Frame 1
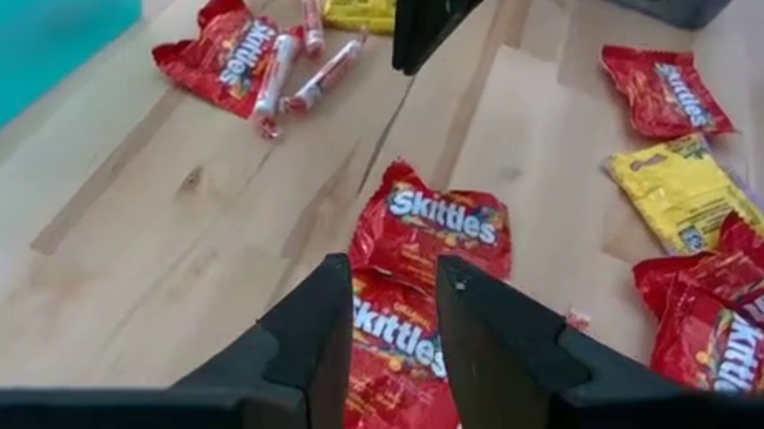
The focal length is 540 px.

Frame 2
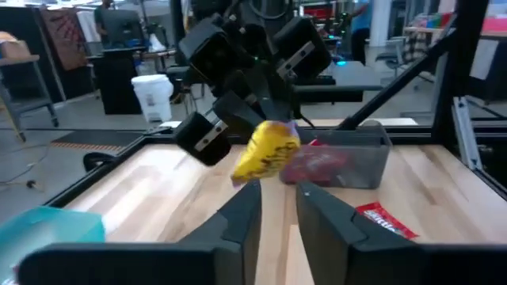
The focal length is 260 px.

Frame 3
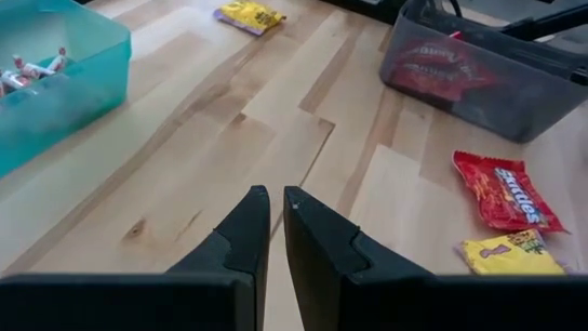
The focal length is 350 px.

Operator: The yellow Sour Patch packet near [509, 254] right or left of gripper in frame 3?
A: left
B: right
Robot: B: right
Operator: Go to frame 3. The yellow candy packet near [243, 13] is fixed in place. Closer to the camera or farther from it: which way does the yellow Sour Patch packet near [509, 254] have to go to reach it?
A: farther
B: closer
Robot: A: farther
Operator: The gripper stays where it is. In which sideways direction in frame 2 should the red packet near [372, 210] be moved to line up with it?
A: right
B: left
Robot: B: left
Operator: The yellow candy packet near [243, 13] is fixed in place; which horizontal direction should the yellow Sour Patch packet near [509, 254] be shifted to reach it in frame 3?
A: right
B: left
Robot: B: left
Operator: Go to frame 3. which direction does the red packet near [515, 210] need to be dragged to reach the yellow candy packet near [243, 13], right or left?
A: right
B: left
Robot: B: left
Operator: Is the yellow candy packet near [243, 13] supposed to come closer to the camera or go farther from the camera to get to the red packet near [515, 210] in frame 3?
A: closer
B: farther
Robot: A: closer
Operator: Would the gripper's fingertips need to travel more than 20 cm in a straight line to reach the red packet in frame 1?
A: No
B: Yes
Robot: B: Yes
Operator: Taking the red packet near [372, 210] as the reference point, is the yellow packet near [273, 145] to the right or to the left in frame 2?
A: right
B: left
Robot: B: left
